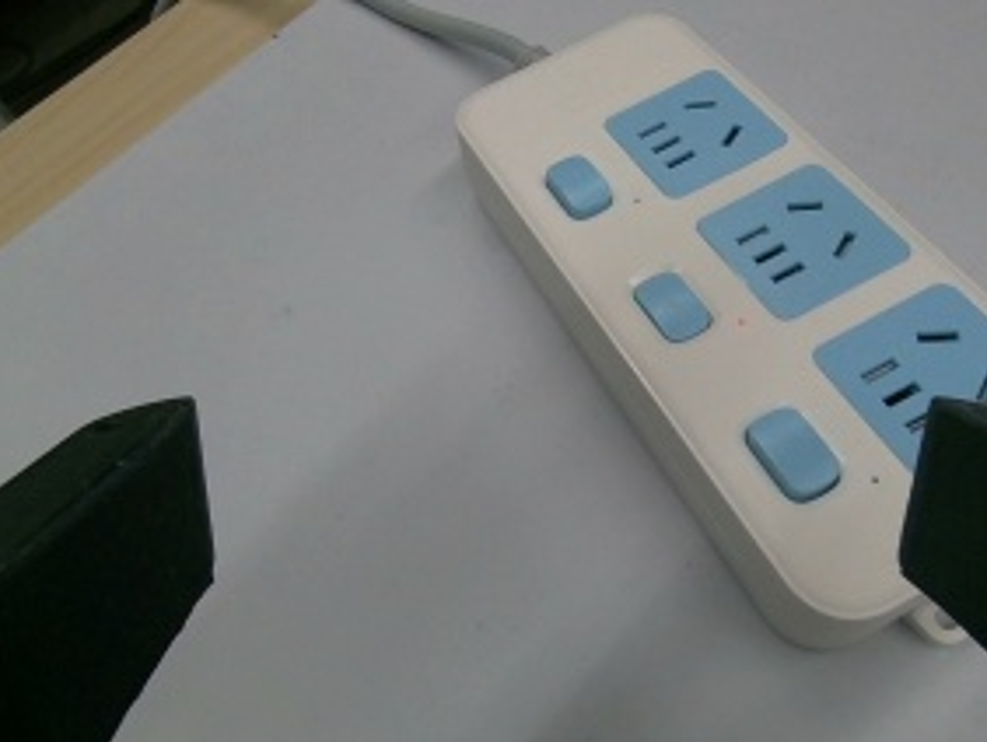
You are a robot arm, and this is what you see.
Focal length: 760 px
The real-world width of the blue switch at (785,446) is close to 1.1 centimetres.
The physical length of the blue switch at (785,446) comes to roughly 1.8 centimetres.
